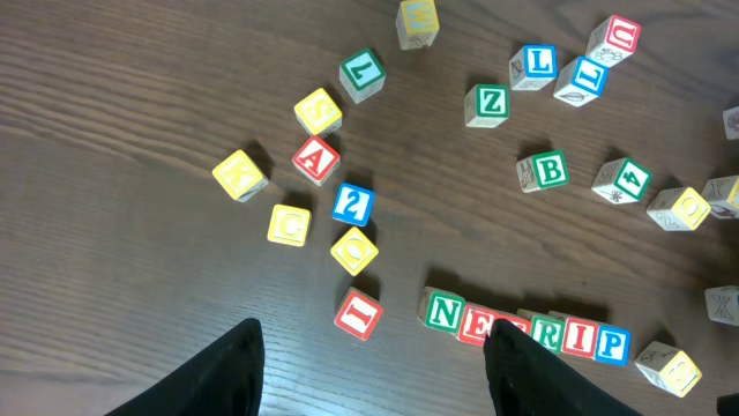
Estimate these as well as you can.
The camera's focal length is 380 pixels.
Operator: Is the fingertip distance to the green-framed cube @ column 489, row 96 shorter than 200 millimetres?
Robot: no
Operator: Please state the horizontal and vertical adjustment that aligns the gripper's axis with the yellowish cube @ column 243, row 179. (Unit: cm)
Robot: 10.4 centimetres left, then 4.0 centimetres down
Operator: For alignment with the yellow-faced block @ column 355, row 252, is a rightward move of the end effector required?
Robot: no
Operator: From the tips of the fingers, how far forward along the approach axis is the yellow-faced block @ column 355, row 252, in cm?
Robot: about 18.9 centimetres
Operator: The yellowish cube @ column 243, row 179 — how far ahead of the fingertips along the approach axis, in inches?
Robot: about 8.3 inches
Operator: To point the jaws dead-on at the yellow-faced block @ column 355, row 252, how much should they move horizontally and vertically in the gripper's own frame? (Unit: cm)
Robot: 1.4 centimetres left, then 9.5 centimetres down
